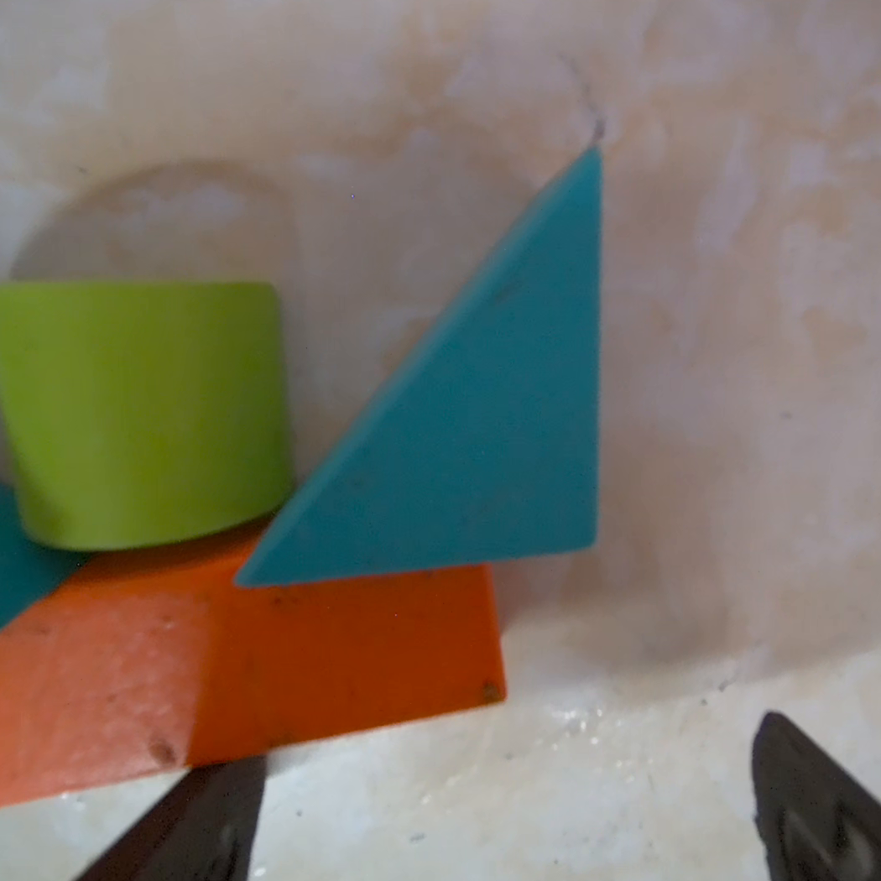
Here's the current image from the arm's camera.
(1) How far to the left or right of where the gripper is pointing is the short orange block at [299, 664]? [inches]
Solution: 1.1 left
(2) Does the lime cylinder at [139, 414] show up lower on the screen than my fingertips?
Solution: no
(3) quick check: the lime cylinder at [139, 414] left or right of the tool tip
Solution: left
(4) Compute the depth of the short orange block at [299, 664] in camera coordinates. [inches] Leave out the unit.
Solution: 3.1
